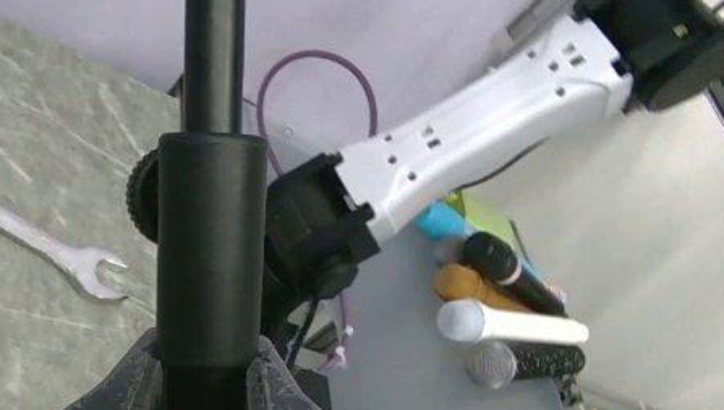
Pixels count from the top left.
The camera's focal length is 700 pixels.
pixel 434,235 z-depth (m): 0.874
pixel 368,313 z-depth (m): 0.701
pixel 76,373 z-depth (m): 0.432
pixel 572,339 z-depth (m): 0.870
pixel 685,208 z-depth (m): 1.406
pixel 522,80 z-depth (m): 0.499
